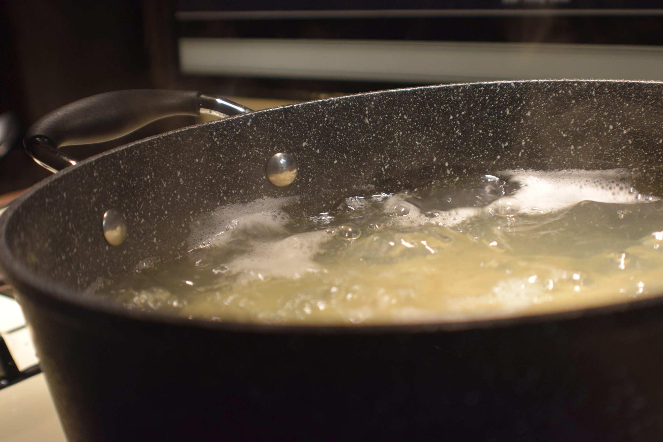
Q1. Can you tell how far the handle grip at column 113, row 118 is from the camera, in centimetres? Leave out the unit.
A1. 34.9

